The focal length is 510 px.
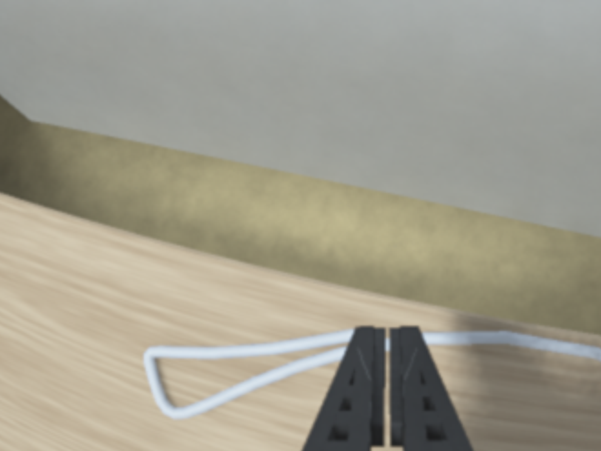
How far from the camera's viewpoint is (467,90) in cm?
54.7

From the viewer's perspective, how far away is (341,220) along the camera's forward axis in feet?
3.156

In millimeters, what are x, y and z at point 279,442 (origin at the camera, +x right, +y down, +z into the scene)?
(-11, 91, 199)

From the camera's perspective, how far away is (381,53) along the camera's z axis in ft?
1.739

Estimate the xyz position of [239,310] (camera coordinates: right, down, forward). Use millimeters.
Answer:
(-27, 36, 216)

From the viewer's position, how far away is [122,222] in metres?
1.028

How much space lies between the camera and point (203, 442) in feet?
0.666

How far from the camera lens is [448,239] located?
3.025ft

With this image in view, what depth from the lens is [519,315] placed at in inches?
33.97

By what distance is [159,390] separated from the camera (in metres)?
0.207

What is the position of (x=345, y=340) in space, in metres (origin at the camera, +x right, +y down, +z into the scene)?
(0.017, 0.047, 0.202)

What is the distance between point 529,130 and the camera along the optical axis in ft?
1.927
